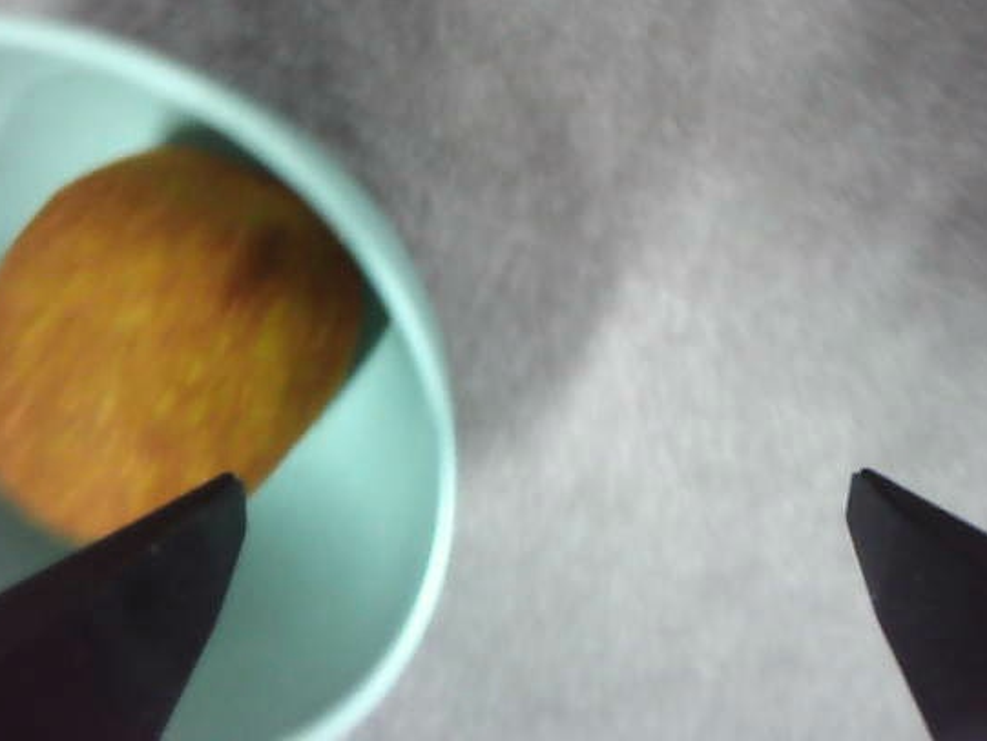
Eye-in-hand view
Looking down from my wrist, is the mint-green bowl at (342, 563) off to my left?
yes
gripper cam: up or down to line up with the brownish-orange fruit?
up
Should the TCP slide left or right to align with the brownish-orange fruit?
left
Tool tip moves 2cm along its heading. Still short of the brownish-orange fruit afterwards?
no
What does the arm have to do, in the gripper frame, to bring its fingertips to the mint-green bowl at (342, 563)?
left 4.1cm; down 3.4cm; forward 2.8cm
